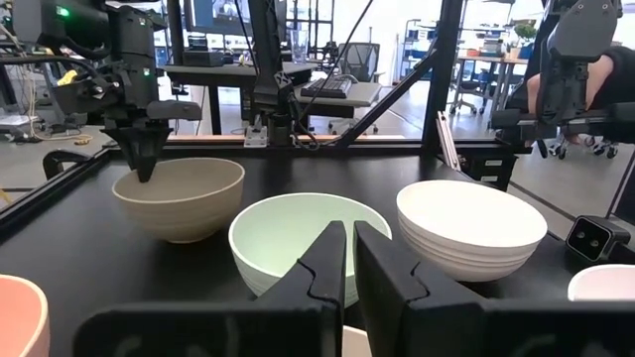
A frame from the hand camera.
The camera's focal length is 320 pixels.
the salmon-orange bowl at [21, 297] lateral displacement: left by 217 mm
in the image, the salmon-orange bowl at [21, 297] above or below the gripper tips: below
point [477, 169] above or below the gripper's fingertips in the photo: above
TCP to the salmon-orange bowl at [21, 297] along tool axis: 82 mm
